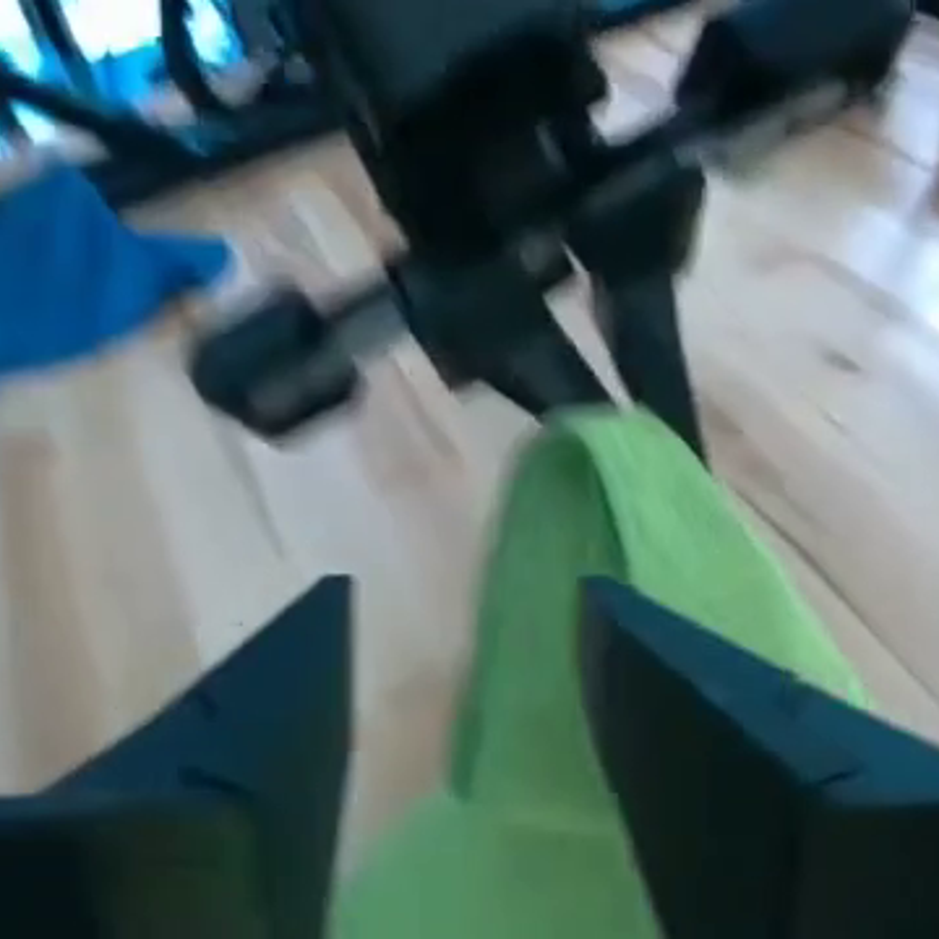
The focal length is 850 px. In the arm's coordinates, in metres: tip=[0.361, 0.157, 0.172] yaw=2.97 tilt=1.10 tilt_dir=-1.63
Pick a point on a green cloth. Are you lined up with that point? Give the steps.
Green cloth: at (499, 864)
Where the gripper would land if lowered vertically: below the image
Gap right in the image ≈ -0.020 m
Gap up in the image ≈ 0.025 m
Image right, in the arm's axes = (cos(yaw), sin(yaw)) = (cos(2.97), sin(2.97)) = (-0.985, 0.171)
Image up, in the arm's axes = (-sin(yaw), cos(yaw)) = (-0.171, -0.985)
Move = gap right × image right + gap up × image up = -0.020 × (-0.985, 0.171) + 0.025 × (-0.171, -0.985) = (0.015, -0.028) m
Target = tip + move = (0.361, 0.157) + (0.015, -0.028) = (0.376, 0.129) m
Length of the move = √(0.015² + (-0.028)²) = 0.032 m
Lined up (within 0.02 m)? 0.032 ≥ 0.02, so no
